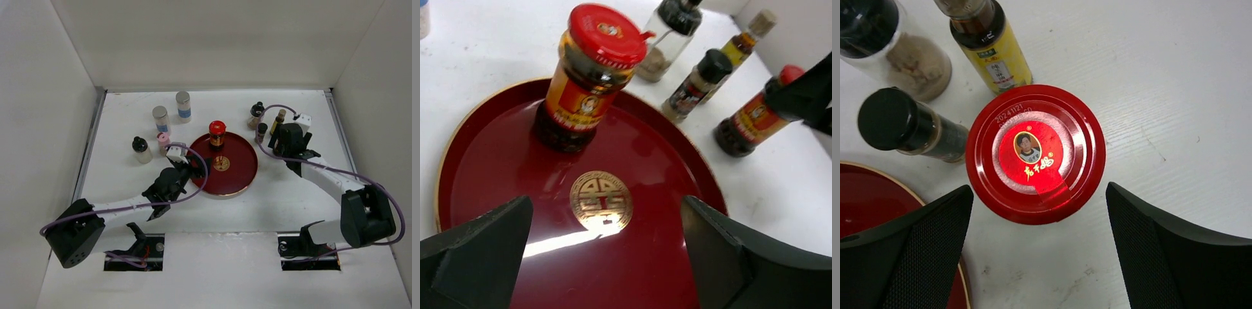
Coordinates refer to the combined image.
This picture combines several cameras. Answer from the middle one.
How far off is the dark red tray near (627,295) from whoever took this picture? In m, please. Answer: 0.27 m
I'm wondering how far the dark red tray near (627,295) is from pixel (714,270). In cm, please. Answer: 20 cm
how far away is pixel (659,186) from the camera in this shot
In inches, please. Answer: 14 in
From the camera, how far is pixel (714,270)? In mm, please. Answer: 99 mm
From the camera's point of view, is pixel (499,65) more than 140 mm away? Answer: yes
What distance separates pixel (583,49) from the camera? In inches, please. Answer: 9 in
